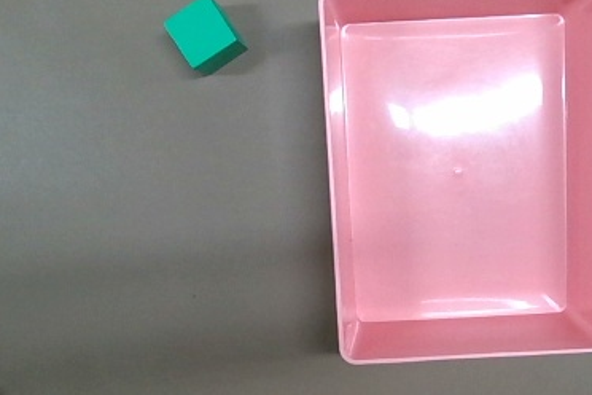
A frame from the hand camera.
> More than 8.9 centimeters wide: is that true of the green cube located at (201,29)?
No
> Can you measure the green cube located at (201,29) to the pink bin located at (470,91) (centimetres)?
25.9
